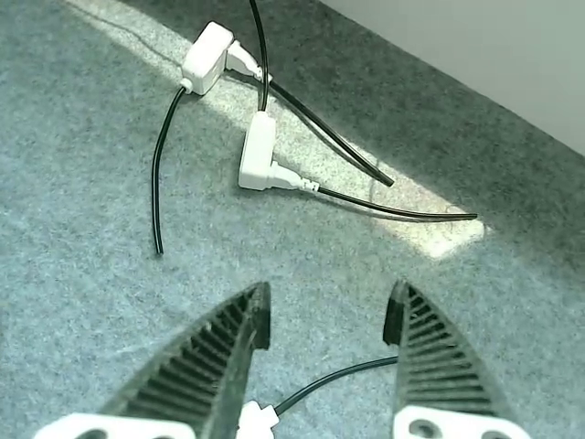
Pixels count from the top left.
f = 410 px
Compute the depth of the spot at pixel x=508, y=168 in camera coordinates. Use centimetres.
33.8 cm.
Let me know whether the spot at pixel x=434, y=74 is farther from the camera than 20 cm.
Yes.
I'm trying to tell which is farther from the camera, the spot at pixel x=503, y=106 or the spot at pixel x=326, y=281.
The spot at pixel x=503, y=106.
So how far away from us is the spot at pixel x=160, y=208 in this picture? Use centimetres.
29.9 cm.
How far is the spot at pixel x=564, y=239 from me, looking through this camera? Use centimetres.
32.5 cm.
Does the spot at pixel x=470, y=207 fall at a range of less than 25 cm from the camera?
No.
